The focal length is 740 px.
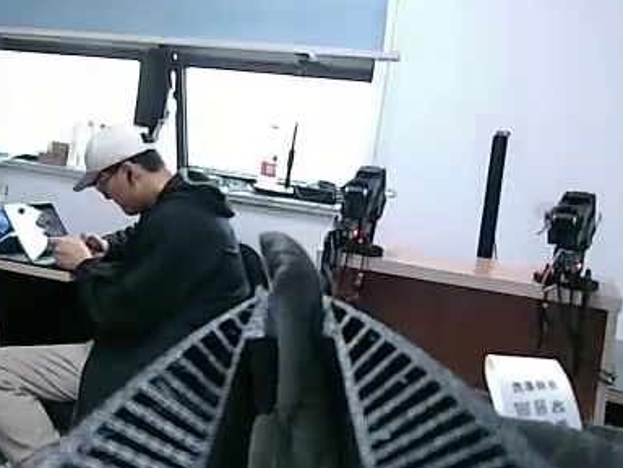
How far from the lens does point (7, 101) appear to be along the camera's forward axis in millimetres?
2851

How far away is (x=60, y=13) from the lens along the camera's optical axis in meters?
2.717

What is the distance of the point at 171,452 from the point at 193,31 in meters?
2.571

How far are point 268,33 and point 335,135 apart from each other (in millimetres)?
415

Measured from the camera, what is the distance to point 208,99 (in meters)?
2.564

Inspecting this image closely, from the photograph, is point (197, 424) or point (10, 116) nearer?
point (197, 424)

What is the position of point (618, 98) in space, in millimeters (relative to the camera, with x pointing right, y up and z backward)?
(844, 372, -1996)

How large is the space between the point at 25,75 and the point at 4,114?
0.174m

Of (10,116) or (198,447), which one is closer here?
(198,447)

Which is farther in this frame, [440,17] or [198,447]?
[440,17]

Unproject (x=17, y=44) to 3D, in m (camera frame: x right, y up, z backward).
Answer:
(-1.130, 0.726, -2.821)

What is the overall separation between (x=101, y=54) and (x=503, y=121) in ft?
4.872

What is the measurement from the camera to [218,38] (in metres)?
2.496

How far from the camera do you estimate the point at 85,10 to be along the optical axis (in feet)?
8.803

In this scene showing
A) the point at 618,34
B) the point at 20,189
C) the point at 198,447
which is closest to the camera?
the point at 198,447

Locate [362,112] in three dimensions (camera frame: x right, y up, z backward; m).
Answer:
(0.165, 0.389, -2.351)

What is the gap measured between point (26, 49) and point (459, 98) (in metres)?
1.684

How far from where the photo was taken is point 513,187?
2110mm

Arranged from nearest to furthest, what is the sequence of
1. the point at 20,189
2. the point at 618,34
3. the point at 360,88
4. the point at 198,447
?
the point at 198,447 < the point at 618,34 < the point at 360,88 < the point at 20,189

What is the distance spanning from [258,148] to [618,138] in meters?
1.135

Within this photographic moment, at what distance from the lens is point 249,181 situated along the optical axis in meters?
2.495

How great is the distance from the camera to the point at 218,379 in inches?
4.11

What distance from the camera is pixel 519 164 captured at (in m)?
2.103
